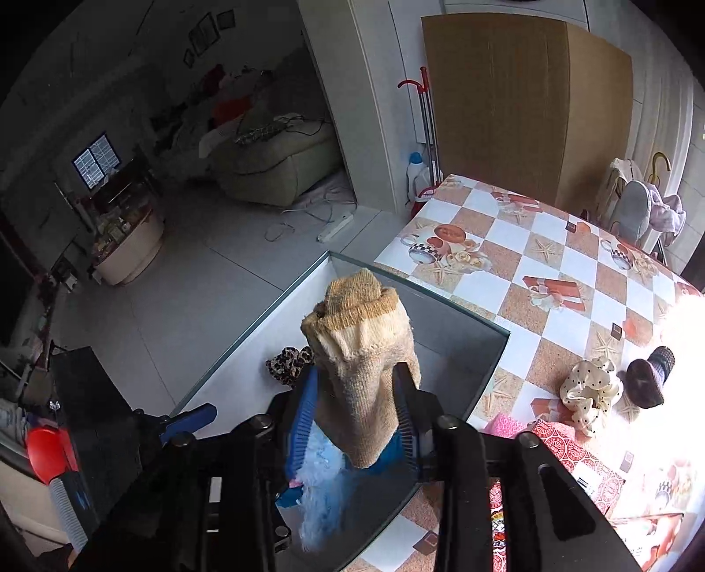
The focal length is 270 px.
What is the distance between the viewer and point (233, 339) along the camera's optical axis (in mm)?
1106

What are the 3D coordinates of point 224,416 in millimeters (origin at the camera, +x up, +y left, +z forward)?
(-131, 146, 261)

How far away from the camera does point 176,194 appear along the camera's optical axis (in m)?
2.531

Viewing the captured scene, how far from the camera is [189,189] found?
8.106 ft

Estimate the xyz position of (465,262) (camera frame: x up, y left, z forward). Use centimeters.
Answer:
(5.6, -16.0, 36.9)

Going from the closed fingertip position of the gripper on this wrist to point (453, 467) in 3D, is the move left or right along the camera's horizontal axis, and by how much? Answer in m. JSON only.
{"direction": "right", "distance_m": 0.023}

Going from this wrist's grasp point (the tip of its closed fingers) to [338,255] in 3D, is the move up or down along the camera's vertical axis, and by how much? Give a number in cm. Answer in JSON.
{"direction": "up", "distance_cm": 8.5}

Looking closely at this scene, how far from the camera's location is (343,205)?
1.521m

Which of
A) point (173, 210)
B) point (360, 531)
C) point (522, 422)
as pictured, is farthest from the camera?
point (173, 210)

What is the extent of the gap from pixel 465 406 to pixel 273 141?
140.6cm

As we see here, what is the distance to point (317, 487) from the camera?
0.188 meters

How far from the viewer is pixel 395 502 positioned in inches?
8.12

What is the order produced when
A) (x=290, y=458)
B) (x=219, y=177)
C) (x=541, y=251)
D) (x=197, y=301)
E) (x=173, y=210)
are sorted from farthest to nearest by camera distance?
1. (x=173, y=210)
2. (x=219, y=177)
3. (x=197, y=301)
4. (x=541, y=251)
5. (x=290, y=458)

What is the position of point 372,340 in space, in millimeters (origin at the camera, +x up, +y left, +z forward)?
(-14, -6, 96)

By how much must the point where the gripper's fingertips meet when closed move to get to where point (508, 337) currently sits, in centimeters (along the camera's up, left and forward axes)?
(0.8, -12.1, 6.1)

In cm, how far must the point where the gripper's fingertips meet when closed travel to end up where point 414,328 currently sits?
17.4

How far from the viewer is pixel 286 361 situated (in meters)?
0.254

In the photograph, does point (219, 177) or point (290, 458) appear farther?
point (219, 177)

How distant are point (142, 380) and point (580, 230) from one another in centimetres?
178.3

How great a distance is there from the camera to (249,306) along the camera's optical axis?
1203 millimetres

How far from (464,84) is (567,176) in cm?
52.8

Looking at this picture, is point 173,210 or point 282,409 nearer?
point 282,409

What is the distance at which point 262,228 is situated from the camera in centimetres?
156.5

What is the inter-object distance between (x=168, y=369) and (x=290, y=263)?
2.731 feet

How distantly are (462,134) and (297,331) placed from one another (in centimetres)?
110.7

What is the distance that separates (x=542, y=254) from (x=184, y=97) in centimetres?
422.0

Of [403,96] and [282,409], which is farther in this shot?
[403,96]
